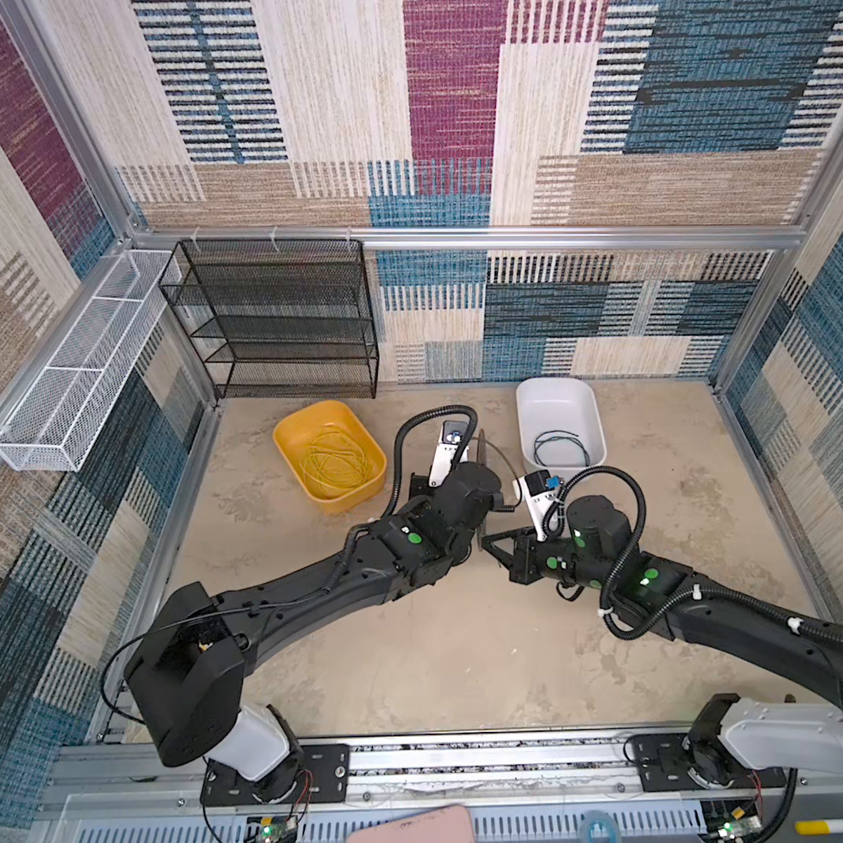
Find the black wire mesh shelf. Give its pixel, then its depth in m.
(267, 317), 1.126 m
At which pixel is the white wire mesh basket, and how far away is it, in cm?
(60, 421), 71.7 cm
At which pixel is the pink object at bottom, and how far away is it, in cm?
(447, 823), 68.8 cm
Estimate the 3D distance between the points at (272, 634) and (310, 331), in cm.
81.6
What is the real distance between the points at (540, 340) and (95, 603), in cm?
97.5
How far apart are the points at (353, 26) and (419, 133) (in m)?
0.164
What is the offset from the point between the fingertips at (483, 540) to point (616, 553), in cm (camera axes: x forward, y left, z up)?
-17.6, -14.0, 1.9
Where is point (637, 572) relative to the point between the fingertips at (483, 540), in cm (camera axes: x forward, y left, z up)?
-15.7, -17.1, -0.7
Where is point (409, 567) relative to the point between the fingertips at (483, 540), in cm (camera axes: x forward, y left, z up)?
-23.2, 9.4, 1.7
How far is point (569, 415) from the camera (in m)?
1.174
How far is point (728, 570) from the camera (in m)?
0.941
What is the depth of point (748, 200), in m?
0.960
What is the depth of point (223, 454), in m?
1.112
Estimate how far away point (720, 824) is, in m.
0.706
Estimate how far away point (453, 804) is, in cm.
72.9
